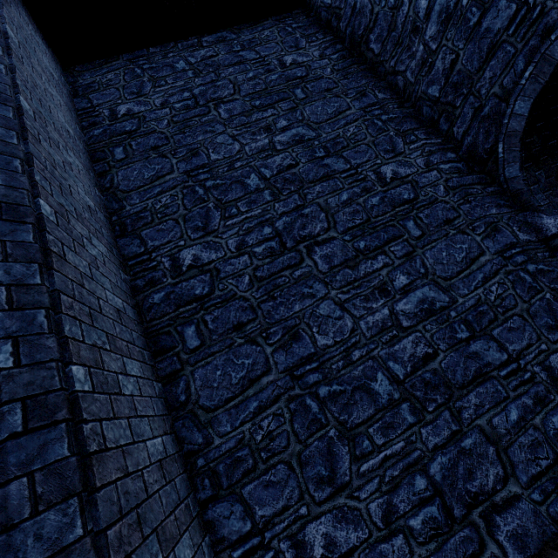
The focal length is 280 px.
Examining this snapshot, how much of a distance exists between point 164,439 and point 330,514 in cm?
178

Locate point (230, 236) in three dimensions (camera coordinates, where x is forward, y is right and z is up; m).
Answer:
(4.06, -0.70, 0.62)

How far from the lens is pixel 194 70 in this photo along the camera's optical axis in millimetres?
5711

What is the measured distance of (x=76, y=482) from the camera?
1.46m

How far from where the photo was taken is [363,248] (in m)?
4.02

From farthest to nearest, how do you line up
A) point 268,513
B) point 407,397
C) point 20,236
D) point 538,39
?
point 538,39 > point 407,397 > point 268,513 > point 20,236

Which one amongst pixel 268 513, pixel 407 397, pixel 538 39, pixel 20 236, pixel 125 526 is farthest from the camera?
pixel 538 39

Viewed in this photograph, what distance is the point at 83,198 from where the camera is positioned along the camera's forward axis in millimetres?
3381

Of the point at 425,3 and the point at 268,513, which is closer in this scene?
the point at 268,513

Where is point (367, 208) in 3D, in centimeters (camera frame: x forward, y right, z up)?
(432, 137, 109)

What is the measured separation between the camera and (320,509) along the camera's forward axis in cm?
276

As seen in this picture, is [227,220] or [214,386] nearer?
[214,386]

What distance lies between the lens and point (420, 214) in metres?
4.29

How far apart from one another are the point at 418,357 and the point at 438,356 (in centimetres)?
24

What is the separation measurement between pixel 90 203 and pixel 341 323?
3.54 metres

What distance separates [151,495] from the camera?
2.01m

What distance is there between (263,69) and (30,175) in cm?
513

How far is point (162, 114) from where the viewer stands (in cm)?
513

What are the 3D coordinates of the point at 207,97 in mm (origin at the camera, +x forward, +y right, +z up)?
(5363, -1366, 3495)

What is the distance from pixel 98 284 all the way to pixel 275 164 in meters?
3.24

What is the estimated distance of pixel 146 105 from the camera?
5.23 metres

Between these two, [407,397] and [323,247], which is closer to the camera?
[407,397]

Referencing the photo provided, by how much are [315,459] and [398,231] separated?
3204mm
